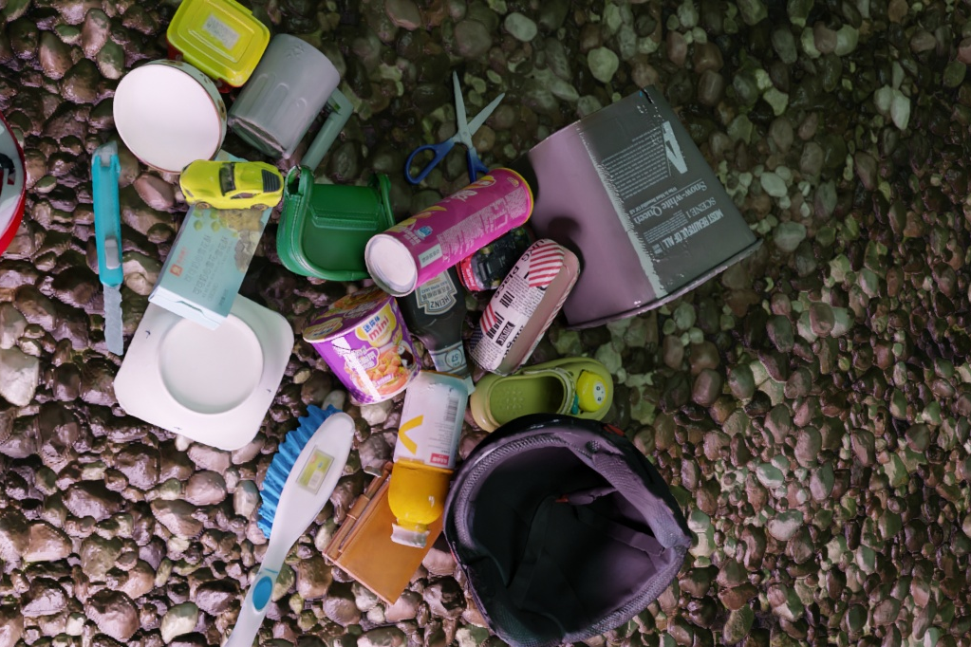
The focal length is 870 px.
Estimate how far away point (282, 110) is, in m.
0.891
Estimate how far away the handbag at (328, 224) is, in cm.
93.4
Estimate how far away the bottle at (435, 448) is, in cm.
95.2
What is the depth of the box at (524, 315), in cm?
96.7
